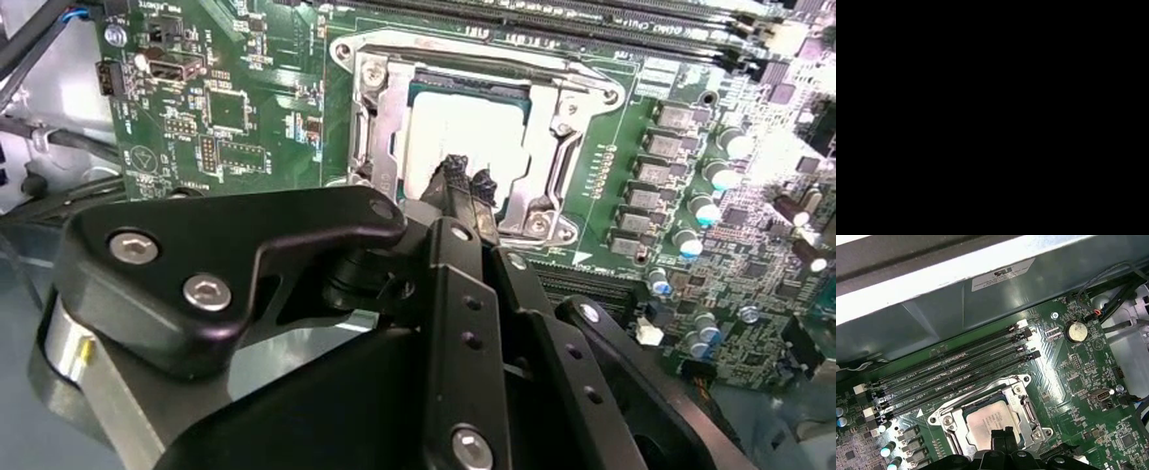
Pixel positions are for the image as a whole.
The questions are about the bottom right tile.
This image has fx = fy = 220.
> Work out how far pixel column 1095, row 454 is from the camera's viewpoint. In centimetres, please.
21.6 centimetres
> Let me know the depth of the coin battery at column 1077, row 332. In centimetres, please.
21.6 centimetres
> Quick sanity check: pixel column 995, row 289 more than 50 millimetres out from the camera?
Yep
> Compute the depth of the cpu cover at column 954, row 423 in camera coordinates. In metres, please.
0.196 metres
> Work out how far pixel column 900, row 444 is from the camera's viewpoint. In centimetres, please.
19.1 centimetres
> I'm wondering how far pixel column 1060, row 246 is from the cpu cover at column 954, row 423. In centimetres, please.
17.2 centimetres
